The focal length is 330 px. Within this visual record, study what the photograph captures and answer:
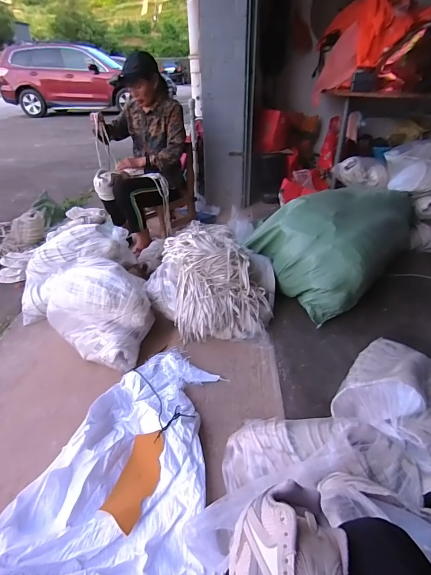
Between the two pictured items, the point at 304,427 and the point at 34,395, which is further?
the point at 34,395

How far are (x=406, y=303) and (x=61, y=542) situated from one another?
1.66 metres

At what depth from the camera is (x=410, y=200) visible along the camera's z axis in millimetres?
1904

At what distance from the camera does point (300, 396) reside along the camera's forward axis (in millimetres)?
1117

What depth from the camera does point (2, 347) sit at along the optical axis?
1.44 meters

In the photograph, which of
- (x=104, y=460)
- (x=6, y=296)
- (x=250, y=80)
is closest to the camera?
(x=104, y=460)

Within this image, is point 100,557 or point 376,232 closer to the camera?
point 100,557

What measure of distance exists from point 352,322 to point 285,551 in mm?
1185

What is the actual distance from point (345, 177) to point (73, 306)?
1910 millimetres

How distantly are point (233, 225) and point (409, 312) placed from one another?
1.13 metres

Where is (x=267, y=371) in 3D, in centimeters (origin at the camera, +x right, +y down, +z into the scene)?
(19.1, 31.0, 121.6)

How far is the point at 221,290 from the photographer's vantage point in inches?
52.53

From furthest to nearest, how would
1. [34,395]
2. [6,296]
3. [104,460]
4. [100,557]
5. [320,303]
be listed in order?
[6,296] > [320,303] > [34,395] > [104,460] > [100,557]

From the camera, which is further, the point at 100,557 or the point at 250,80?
the point at 250,80

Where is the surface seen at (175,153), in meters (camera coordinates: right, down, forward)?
(-0.229, -0.774, 1.911)

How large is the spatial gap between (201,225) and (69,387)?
1230mm

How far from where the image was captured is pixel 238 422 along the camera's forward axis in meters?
1.03

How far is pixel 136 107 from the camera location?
194.3 centimetres

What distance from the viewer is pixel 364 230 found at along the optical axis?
140.6cm

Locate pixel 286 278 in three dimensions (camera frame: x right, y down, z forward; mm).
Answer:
(318, -41, 1485)

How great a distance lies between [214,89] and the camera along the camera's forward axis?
2.26 meters

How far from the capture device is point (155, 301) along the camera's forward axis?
1.38 metres

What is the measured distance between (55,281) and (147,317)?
0.43 m
